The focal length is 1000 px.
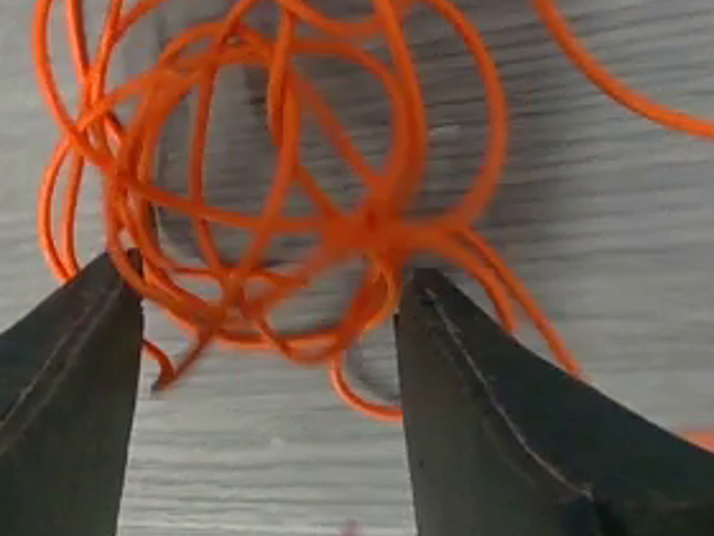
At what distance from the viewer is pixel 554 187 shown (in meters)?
0.14

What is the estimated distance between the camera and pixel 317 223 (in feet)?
0.49

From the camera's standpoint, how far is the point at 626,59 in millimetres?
135

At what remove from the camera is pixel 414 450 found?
134 millimetres

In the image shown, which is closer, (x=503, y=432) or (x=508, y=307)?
(x=503, y=432)

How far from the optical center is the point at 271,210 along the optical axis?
5.94 inches

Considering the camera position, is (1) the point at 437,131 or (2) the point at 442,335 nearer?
(2) the point at 442,335

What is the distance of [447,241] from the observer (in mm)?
149

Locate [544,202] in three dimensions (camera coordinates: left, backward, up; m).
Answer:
(-0.027, -0.146, 0.010)

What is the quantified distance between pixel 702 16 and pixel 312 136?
0.06 m

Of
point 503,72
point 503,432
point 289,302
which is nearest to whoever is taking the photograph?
point 503,432

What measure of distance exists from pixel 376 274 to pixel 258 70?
36 mm

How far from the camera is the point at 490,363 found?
10.5 cm

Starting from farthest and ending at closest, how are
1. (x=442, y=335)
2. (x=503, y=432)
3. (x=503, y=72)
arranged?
(x=503, y=72)
(x=442, y=335)
(x=503, y=432)

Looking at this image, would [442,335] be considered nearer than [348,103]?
Yes

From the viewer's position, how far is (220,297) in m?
0.16

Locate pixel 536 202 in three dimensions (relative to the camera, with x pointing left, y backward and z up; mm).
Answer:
(-26, -146, 10)

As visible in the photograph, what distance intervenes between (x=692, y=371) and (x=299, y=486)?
0.223 feet

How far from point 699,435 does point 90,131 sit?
0.10 m

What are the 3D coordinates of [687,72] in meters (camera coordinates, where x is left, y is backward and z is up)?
(-0.044, -0.134, 0.026)

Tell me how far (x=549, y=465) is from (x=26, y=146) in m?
0.11

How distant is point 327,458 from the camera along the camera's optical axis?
6.83 inches
